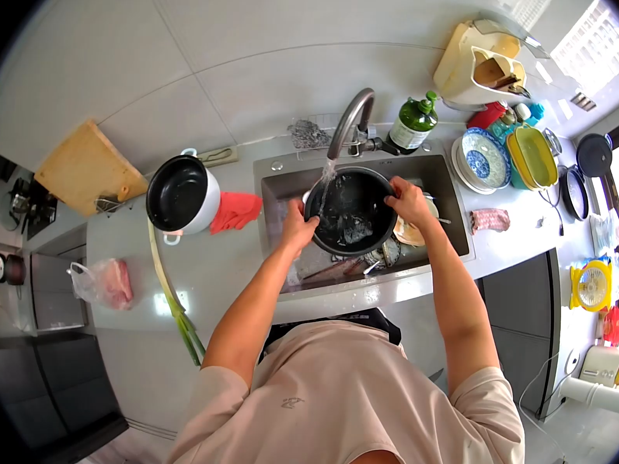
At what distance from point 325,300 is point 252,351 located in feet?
1.11

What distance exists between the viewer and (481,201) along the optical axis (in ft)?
2.32

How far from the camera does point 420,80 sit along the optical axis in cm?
52.4

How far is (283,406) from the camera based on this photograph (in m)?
0.24

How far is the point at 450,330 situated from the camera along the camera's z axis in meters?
0.34

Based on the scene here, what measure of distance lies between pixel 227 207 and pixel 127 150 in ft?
1.71

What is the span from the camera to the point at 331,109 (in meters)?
0.61

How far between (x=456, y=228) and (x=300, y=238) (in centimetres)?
55.9

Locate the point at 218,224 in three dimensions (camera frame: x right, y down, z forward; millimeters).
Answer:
(-276, -23, 685)

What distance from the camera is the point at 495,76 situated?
11.73 inches

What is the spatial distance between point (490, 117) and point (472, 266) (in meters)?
0.55

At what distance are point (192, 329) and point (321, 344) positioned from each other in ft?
1.54

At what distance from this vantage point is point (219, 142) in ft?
2.27

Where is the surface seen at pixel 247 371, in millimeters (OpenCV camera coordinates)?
(-103, 223, 328)

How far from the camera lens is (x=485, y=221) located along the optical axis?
64.6 centimetres

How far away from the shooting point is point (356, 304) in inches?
26.14

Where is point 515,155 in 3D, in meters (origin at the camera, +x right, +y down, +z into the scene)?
(0.730, -0.282, 0.582)
